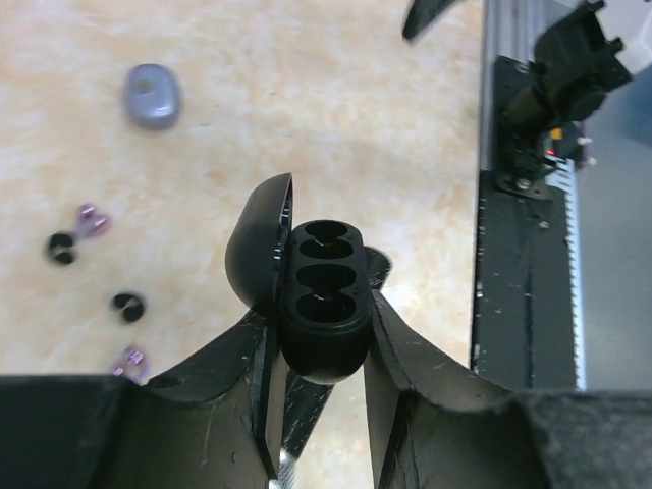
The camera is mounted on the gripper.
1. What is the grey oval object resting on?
On the beige marbled surface
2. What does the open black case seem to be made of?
It seems to be made of glossy plastic.
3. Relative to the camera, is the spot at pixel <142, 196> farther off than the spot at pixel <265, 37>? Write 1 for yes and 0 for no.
0
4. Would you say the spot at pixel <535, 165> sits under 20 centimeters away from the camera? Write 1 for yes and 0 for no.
0
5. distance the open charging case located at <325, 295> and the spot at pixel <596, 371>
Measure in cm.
About 47 centimeters
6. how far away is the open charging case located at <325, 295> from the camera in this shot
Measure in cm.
About 11 centimeters
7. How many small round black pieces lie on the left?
There are two small round black pieces on the left.
